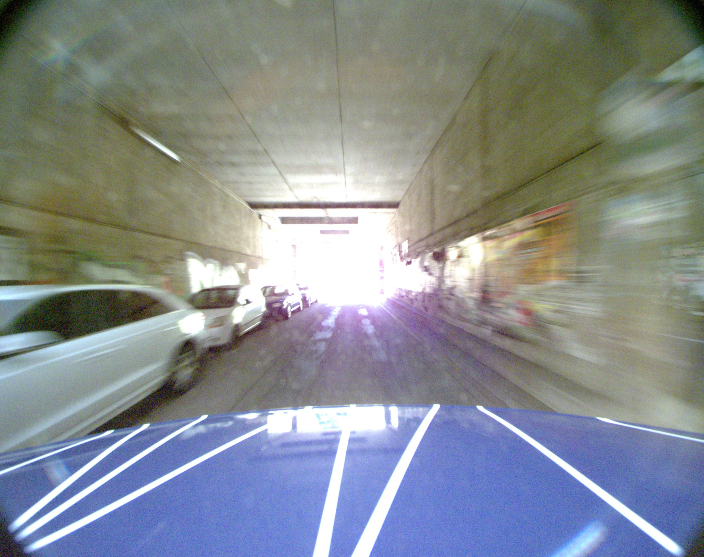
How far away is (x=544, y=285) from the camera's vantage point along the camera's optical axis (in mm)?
2917

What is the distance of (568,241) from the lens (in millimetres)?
2586

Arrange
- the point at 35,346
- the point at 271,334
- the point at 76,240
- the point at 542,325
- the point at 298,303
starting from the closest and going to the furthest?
1. the point at 35,346
2. the point at 542,325
3. the point at 76,240
4. the point at 271,334
5. the point at 298,303

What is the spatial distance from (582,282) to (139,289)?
7.86 m

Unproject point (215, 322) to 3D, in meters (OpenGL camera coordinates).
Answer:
(-3.03, -0.91, -5.44)

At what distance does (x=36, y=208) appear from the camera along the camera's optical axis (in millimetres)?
3854

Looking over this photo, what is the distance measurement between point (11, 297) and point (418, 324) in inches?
323

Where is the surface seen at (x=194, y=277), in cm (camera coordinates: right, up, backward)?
(-495, 14, -768)

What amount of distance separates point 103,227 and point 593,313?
777 centimetres

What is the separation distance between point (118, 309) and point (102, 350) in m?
0.54

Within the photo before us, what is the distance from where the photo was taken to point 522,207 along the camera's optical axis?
10.8 feet

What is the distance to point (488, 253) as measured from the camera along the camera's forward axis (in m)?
4.09

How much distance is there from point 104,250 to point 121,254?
38cm

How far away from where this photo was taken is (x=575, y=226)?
2504 mm

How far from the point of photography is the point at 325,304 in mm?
16424

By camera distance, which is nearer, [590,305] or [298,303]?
[590,305]

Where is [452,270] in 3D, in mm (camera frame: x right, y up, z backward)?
(2272, 242, -5637)

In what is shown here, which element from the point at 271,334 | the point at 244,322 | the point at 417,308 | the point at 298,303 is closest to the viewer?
the point at 244,322

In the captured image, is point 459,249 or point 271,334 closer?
point 459,249

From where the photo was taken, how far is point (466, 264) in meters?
4.91

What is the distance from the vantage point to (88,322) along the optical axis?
246 centimetres

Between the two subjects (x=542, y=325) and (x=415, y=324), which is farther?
(x=415, y=324)

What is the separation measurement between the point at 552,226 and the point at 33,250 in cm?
723
